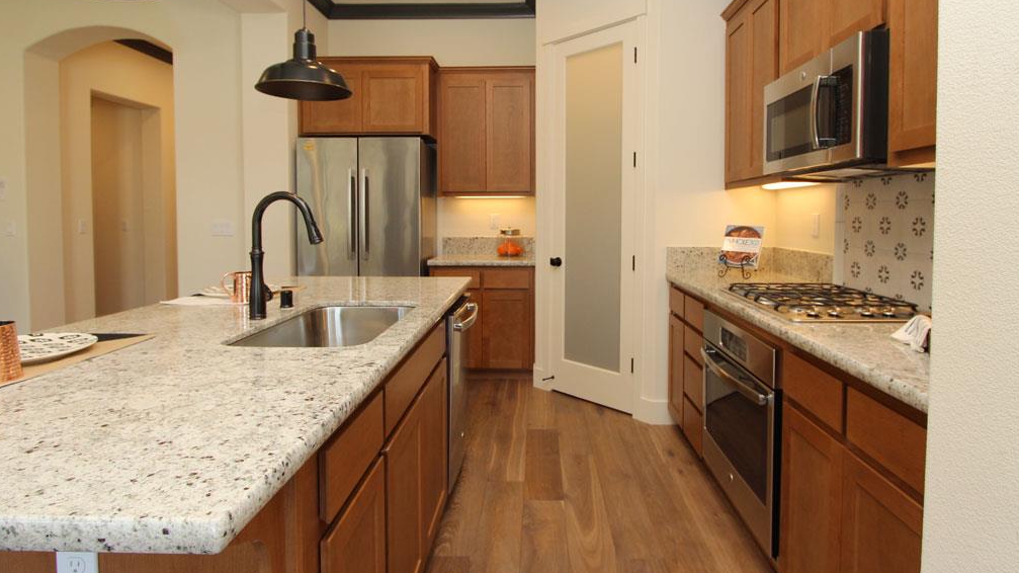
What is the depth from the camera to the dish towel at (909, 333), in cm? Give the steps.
Edge pixels: (891, 334), (930, 333)
Real size parallel to the image plane ≈ 10.0 cm
Size in the image = √((930 - 891)² + (334 - 333)²) = 39 px
Focal length ≈ 490 px
Depth = focal length · real size / size in the image = 490 · 10.0 / 39 = 125.6 cm
